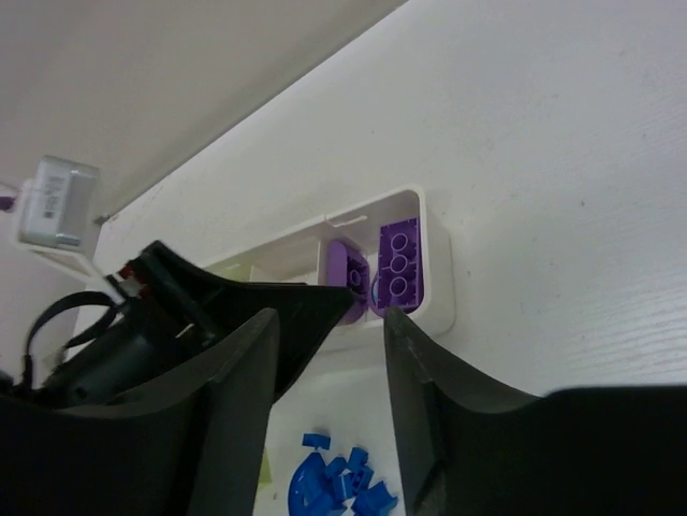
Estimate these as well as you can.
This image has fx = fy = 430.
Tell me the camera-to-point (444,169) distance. 35.9 centimetres
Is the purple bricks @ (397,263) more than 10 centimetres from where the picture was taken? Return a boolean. True
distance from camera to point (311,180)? 46.8 centimetres
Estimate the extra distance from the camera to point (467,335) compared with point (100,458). 24.6 centimetres
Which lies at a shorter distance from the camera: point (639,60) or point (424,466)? Point (424,466)
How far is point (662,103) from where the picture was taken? 26.8 centimetres
